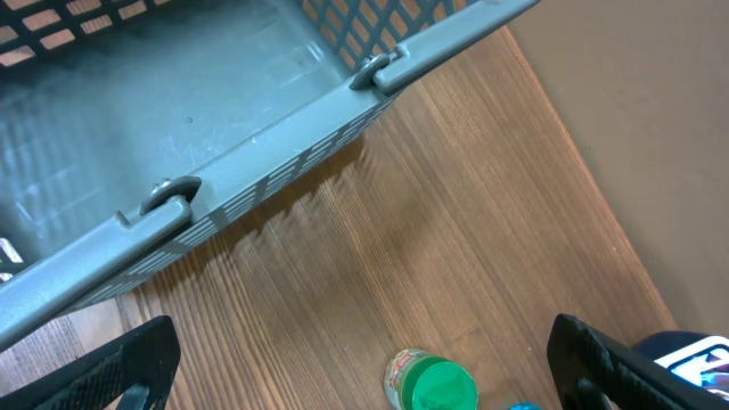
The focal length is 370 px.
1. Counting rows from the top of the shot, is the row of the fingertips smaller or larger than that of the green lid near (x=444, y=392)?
smaller
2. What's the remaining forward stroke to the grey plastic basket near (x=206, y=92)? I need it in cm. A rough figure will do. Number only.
33
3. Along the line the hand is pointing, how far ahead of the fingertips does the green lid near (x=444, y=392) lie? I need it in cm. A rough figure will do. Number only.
15
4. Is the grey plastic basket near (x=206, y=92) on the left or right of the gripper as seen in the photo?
left
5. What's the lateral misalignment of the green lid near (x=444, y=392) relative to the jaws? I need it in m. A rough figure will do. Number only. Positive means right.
0.07
